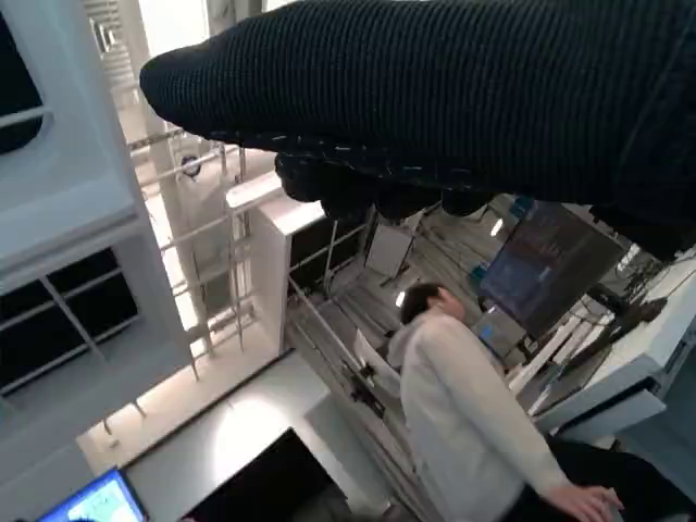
The distance from the camera to the spot at (337, 100) is 71 mm.
The depth of the spot at (193, 71) is 83 mm.
Looking at the spot at (271, 103) and the person at (467, 425), what sits nearer the lens is the spot at (271, 103).
Seen from the camera, the spot at (626, 72) lies at a depth of 53 mm.
The distance from the camera to the spot at (504, 146) is 63 mm.
Measured from the camera, the spot at (404, 158) is 73 mm away.
